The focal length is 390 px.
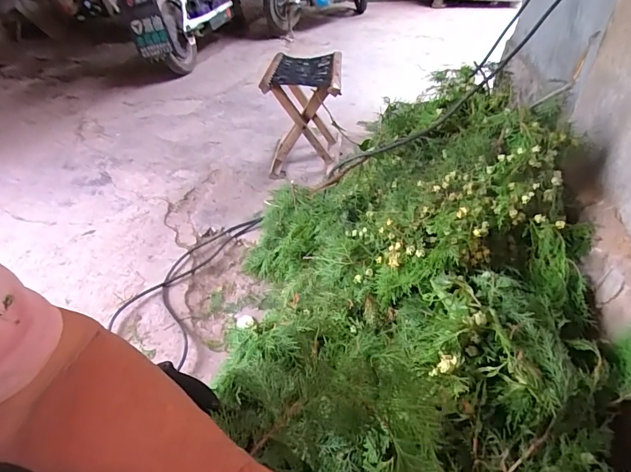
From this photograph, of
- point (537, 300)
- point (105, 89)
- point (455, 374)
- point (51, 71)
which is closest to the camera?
point (455, 374)

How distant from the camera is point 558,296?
2.233 feet

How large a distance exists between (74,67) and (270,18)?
1.144 meters

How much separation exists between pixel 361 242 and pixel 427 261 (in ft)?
0.557

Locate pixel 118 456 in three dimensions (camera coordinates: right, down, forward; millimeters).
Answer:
(-115, 129, 228)

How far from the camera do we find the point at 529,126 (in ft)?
2.388

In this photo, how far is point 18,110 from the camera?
174.6cm

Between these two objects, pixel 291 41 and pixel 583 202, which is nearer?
pixel 583 202

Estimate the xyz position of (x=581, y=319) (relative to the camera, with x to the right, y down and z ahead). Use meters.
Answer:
(0.466, 0.146, 0.682)

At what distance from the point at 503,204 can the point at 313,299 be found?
1.321 ft

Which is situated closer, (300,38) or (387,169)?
(387,169)

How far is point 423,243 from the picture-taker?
717 mm

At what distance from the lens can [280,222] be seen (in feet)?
3.607

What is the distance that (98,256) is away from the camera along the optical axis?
3.524 ft

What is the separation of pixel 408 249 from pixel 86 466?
57.3 cm

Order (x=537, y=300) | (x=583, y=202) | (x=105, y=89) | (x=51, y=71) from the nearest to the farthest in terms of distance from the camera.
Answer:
(x=537, y=300) < (x=583, y=202) < (x=105, y=89) < (x=51, y=71)

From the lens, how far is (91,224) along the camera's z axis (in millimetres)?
1159

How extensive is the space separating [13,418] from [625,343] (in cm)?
75.2

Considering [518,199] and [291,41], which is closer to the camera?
[518,199]

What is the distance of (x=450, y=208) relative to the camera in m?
0.710

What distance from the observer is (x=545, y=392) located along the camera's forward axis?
1.656ft

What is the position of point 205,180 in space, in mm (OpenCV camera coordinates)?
(-389, -197, 1381)

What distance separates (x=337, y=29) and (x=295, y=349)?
240.3cm
